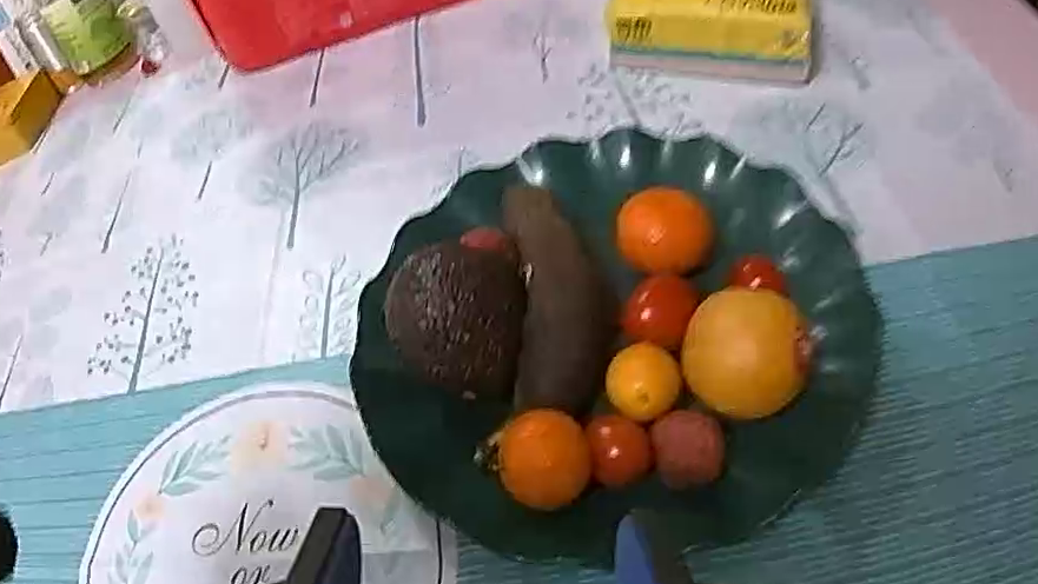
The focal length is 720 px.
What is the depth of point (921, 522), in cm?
25.1
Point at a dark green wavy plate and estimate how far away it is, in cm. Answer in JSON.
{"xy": [428, 433], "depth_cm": 31.4}
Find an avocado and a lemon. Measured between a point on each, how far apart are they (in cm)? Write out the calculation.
Avocado: at (455, 300), depth ≈ 30.2 cm
Lemon: at (749, 343), depth ≈ 26.4 cm
Difference in the image plane ≈ 11.6 cm
Depth difference = 30.2 - 26.4 = 3.8 cm
Total distance = sqrt(difference in the image plane^2 + depth difference^2) = sqrt(11.6^2 + 3.8^2) = 12.2 cm
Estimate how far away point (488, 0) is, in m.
0.56
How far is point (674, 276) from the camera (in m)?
0.31
